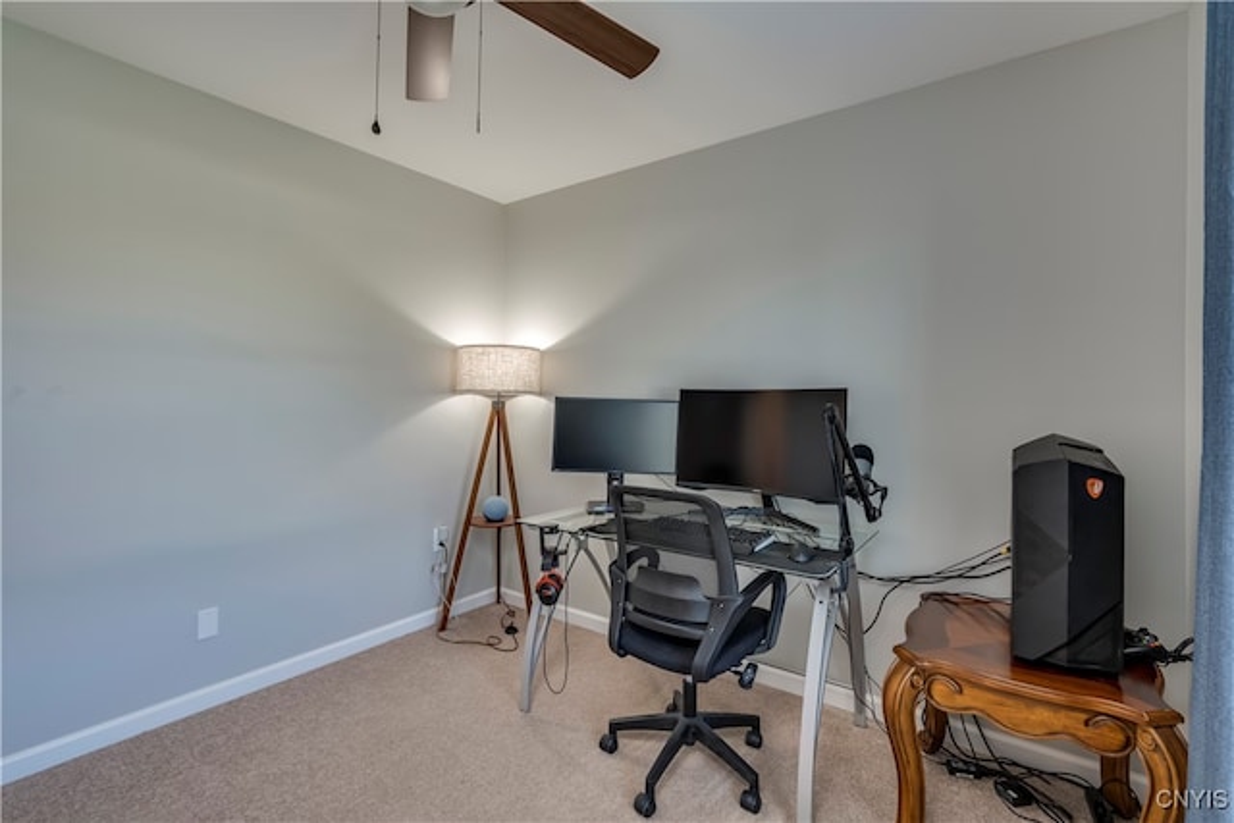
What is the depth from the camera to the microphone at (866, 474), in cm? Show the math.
Opposite edges: (865, 444), (865, 503)
True span across the view ≈ 22.1 cm
Span in the image = 503 - 444 = 59 px
Focal length ≈ 590 px
Distance = focal length × true span / span in the image = 590 × 22.1 / 59 = 221.0 cm
